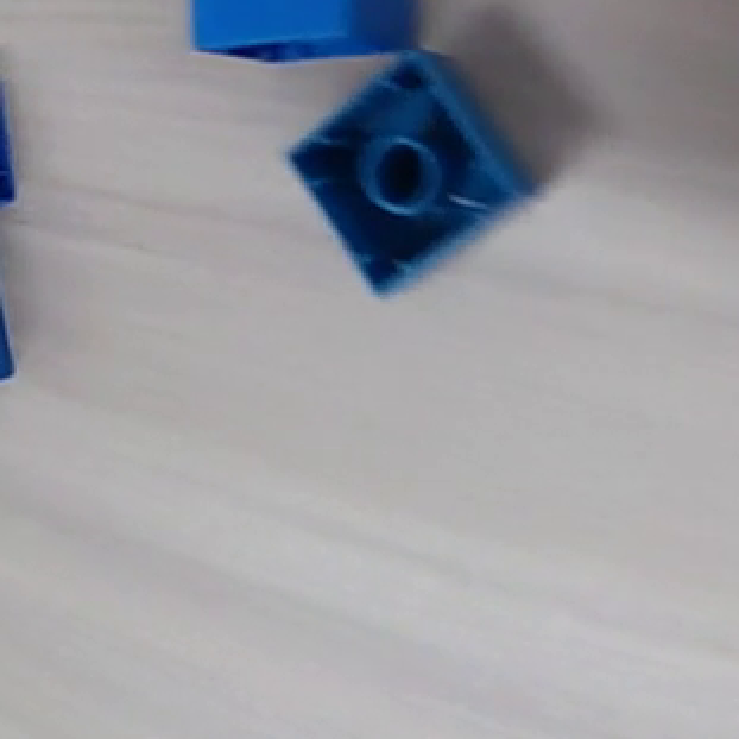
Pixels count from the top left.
> Does the blue four-stud brick at [412, 172] have a width larger than 80 millimetres?
no
> If I'm looking through this camera, how far away is the blue four-stud brick at [412, 172]?
The depth is 175 millimetres.
